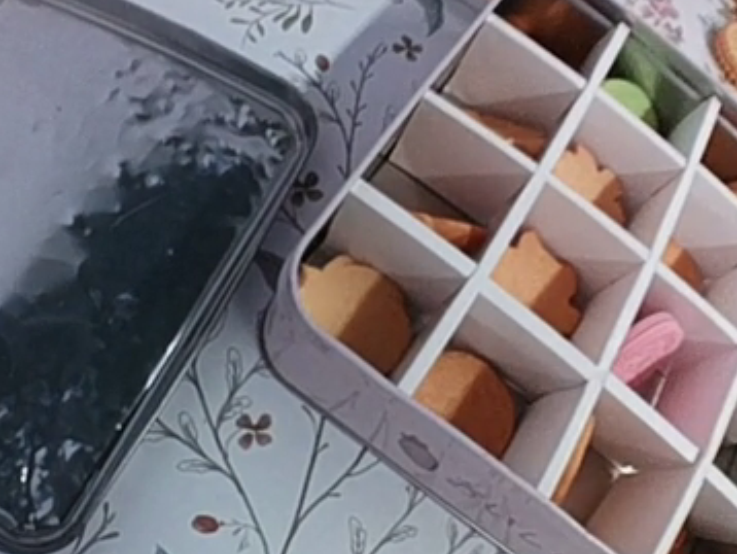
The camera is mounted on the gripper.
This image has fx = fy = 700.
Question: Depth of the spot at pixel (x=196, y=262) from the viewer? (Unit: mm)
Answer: I'd say 224 millimetres.

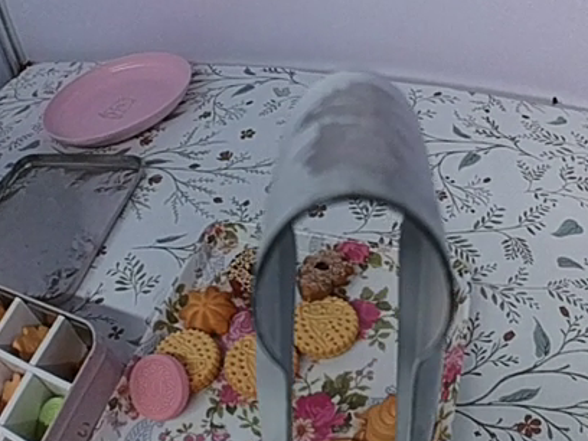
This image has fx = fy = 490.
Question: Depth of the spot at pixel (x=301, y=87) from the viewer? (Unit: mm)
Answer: I'd say 567 millimetres.

